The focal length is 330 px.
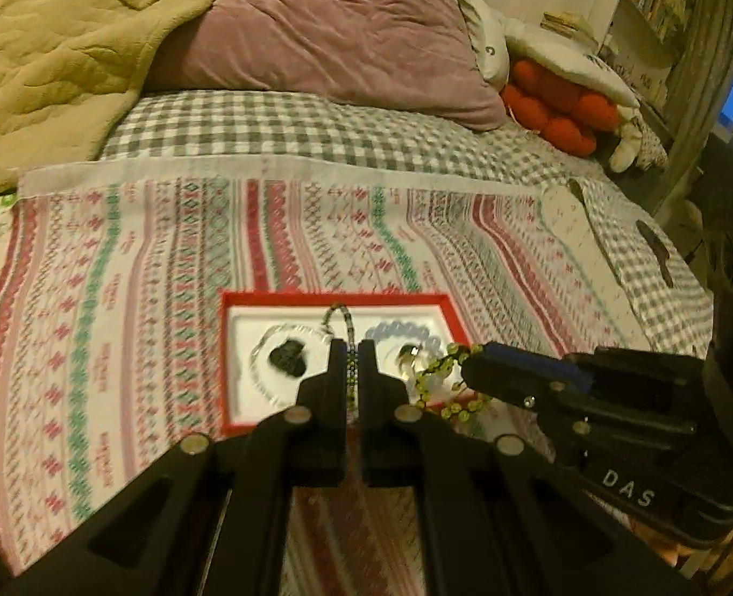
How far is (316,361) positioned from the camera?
22.1cm

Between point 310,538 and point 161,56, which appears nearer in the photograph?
point 310,538

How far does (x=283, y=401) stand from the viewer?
19.5 cm

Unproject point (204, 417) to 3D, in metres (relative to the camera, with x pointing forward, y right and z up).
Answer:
(0.198, -0.110, -0.085)

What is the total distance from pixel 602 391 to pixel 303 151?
1.263 feet

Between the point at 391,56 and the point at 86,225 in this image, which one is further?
the point at 391,56

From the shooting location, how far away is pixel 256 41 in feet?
1.36

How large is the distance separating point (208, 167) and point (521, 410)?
0.40 m

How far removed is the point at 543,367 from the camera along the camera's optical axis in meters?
0.13

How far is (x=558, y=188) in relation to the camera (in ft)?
1.82

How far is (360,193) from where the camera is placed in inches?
14.74

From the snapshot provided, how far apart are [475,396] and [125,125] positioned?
487 mm

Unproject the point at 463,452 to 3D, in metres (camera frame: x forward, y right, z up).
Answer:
(0.071, 0.023, -0.037)

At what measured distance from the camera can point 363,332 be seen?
0.24 metres

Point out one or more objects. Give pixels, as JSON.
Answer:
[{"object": "yellow-green bead bracelet", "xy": [439, 368]}]

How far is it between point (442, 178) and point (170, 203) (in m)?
0.35

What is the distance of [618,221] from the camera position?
0.55 m
